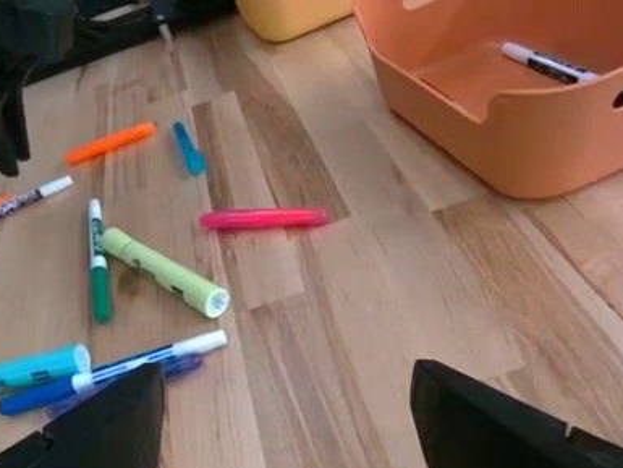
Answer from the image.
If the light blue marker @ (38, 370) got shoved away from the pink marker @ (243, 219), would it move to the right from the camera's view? no
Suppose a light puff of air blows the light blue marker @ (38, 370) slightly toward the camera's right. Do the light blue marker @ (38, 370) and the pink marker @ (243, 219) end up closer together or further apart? closer together
